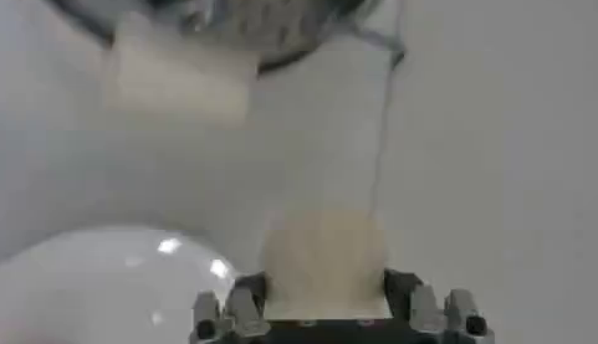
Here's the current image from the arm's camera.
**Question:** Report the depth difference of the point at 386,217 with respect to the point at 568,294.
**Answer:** Roughly -15.0 cm.

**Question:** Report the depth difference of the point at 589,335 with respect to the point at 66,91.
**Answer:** Roughly 32.6 cm.

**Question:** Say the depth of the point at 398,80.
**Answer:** Roughly 54.9 cm from the viewpoint.

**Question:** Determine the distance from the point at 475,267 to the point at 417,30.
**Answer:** They're about 35.6 cm apart.

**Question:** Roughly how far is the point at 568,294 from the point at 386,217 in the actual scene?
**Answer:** My estimate is 41.4 cm.

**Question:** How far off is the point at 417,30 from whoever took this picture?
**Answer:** About 56.8 cm.

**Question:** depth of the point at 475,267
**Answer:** 59.6 cm from the camera.

